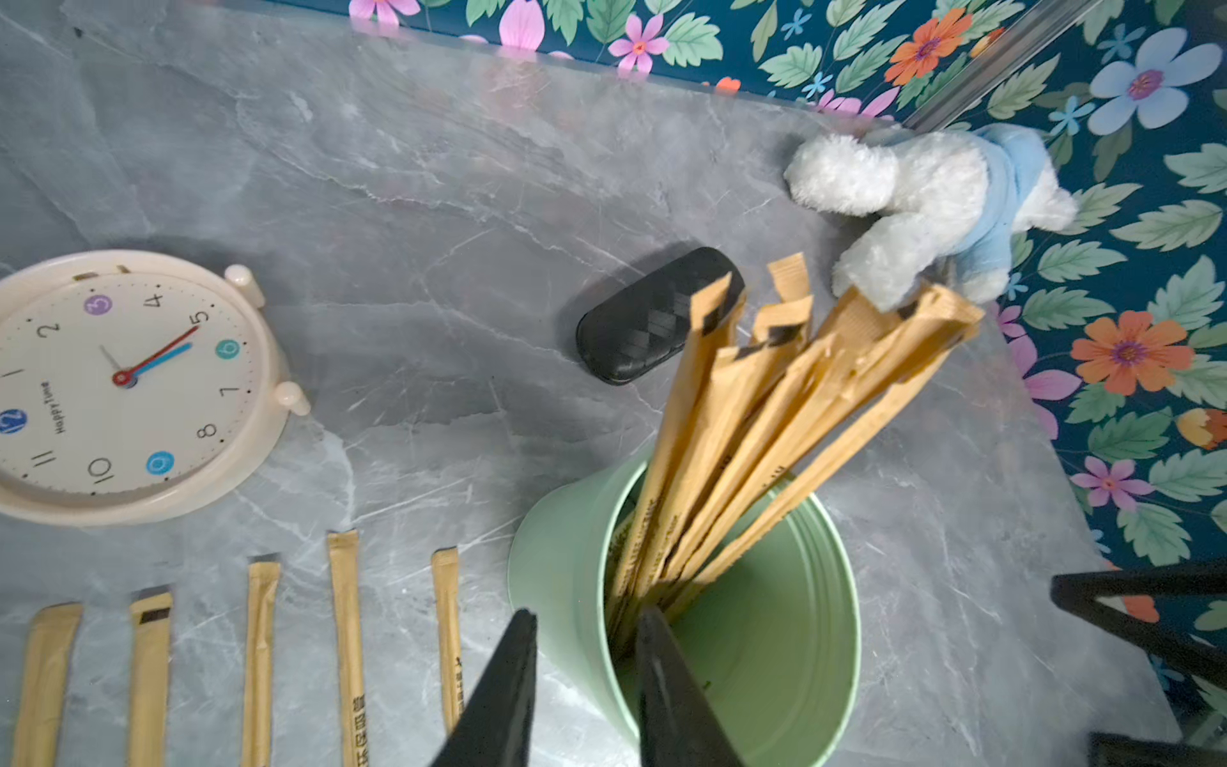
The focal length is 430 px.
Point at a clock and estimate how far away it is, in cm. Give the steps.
Location: (151, 395)
Edge pixels: (154, 253), (154, 519)
Apparent size = 519 - 253 = 266 px
True size ≈ 12.6 cm
Depth = focal length * true size / apparent size = 430 * 12.6 / 266 = 20.4 cm
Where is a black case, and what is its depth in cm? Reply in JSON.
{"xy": [632, 331], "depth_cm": 30.5}
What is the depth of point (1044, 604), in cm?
41.5
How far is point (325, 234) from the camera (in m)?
0.287
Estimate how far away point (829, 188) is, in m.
0.439
